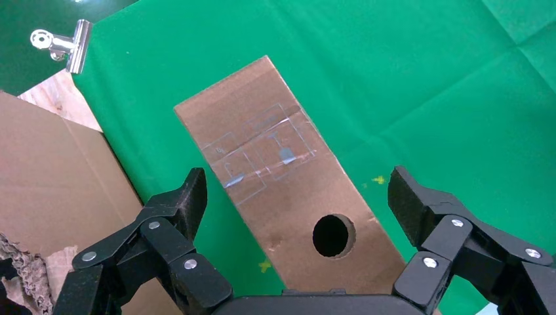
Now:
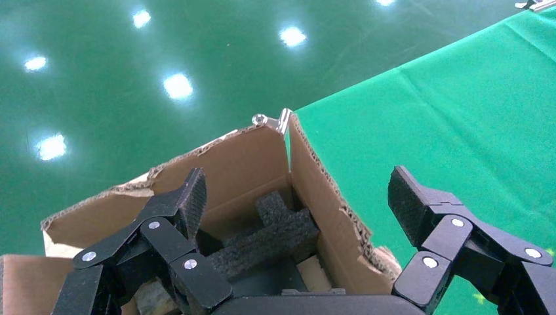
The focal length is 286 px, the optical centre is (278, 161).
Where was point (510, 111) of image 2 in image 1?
[372, 13]
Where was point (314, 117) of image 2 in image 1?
[122, 31]
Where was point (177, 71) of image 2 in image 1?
out of view
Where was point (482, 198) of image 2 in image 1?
[324, 125]
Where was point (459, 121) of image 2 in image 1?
[311, 28]
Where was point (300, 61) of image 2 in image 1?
out of view
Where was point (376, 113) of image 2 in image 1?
[206, 20]
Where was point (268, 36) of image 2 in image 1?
out of view
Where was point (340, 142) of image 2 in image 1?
[158, 64]
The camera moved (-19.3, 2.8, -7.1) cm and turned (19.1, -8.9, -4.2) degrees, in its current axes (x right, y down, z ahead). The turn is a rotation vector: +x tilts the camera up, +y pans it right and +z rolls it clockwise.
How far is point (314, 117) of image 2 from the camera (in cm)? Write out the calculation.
Same point in image 1: (122, 31)
Lens distortion: small
Without the rotation = (122, 31) rotated by (-19.1, 8.9, 4.2) degrees = (191, 131)
Shift in x = 191 - 314 = -123 px
Pixels from centre = 191 - 278 = -87 px
Depth = (focal length · move right - pixels from centre · move ahead) / shift = (286 · (-19.3) - (-87) · (-7.1)) / (-123) = (-5519.8 - 617.7) / (-123) = -6137.5 / (-123) = 49.9 cm
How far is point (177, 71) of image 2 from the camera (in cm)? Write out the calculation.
Same point in image 1: out of view, so can't triangulate
Estimated depth ≈ 55.8 cm
